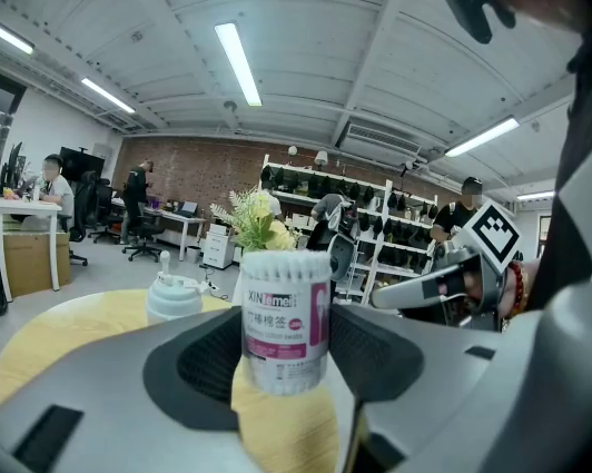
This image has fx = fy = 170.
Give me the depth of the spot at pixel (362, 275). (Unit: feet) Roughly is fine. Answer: The camera is 8 ft from the spot at pixel (362, 275).
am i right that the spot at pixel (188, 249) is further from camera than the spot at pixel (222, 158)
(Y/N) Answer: N.
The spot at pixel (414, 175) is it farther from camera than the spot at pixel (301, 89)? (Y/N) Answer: Y.
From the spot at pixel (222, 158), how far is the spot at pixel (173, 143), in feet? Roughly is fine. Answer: 5 ft
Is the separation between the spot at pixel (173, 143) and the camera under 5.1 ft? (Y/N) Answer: N.
